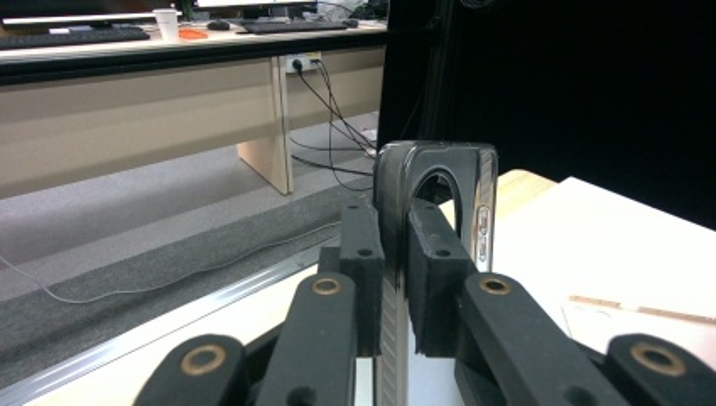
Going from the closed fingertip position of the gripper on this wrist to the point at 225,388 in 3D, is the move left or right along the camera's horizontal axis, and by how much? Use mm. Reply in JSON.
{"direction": "left", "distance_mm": 28}

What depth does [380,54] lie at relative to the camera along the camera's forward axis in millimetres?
1770

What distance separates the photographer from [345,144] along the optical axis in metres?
2.347

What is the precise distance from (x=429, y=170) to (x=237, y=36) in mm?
1469

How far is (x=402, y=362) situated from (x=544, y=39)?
1.267 metres

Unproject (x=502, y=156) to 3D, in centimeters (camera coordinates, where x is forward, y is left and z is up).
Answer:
(136.0, -53.8, 17.4)

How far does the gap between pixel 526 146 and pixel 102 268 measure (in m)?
1.635

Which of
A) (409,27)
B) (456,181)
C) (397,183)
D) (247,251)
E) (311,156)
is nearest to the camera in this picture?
(397,183)

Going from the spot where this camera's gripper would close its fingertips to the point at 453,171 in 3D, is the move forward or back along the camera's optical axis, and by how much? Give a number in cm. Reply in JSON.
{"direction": "forward", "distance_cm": 1.9}

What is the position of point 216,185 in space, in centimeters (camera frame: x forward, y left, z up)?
(193.5, 74.3, 9.6)

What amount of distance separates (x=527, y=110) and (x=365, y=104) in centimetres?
84.5

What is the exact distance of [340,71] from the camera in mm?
1677

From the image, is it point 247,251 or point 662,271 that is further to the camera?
point 247,251

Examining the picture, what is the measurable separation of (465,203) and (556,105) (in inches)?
47.21

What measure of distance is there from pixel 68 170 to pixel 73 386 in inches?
48.15

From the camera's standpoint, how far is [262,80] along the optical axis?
4.973ft

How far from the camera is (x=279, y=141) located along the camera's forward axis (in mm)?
1705

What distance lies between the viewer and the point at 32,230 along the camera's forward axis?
5.201 ft

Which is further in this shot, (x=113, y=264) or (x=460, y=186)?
(x=113, y=264)

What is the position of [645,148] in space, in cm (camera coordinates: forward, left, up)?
(98.7, -78.4, 15.1)

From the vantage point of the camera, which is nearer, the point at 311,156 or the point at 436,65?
the point at 436,65

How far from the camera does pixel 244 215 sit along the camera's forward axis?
5.584ft

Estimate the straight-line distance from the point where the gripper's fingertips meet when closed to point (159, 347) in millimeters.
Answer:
356

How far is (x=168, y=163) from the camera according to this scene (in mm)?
2135

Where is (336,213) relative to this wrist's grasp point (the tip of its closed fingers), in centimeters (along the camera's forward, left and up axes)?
(160.9, 10.7, -4.2)

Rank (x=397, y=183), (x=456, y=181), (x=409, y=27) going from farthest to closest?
1. (x=409, y=27)
2. (x=456, y=181)
3. (x=397, y=183)

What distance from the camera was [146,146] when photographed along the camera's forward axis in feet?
4.516
